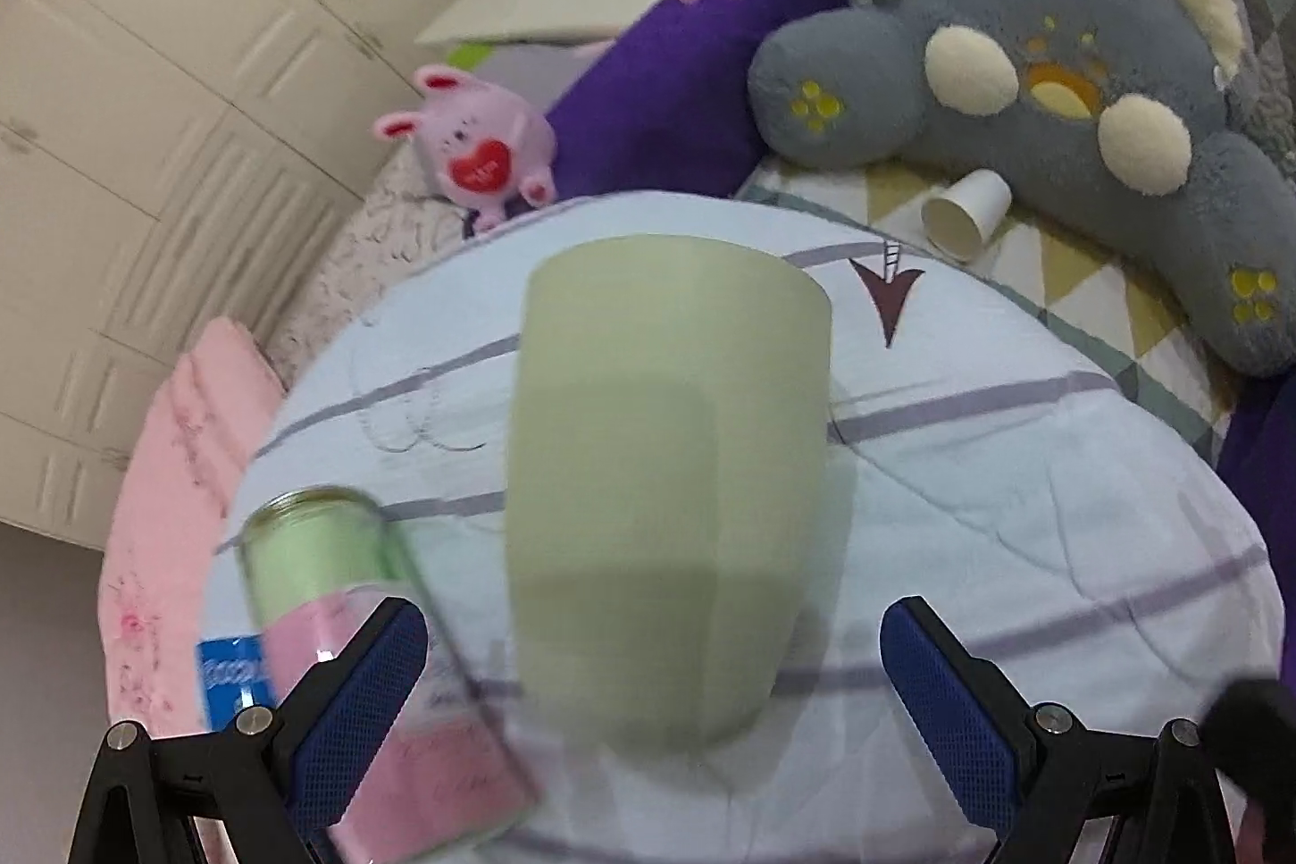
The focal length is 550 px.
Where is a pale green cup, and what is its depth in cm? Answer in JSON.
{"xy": [673, 366], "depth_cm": 10.1}
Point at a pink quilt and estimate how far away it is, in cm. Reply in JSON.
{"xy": [213, 410], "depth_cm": 83.1}
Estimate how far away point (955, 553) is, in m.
0.126
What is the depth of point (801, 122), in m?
0.480
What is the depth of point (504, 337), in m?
0.210
